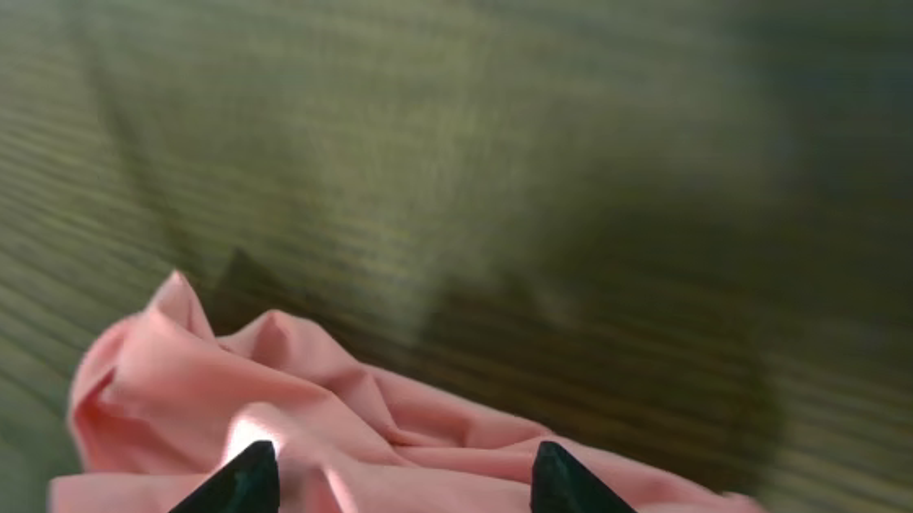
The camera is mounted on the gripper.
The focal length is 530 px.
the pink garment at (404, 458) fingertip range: 2.7 inches
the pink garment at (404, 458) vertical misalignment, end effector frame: 1.7 inches down
